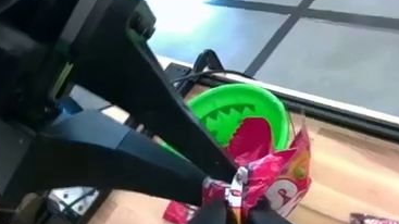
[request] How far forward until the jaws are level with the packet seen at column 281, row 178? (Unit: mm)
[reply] 10
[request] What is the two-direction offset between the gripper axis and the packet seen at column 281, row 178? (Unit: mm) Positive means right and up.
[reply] 13, 9
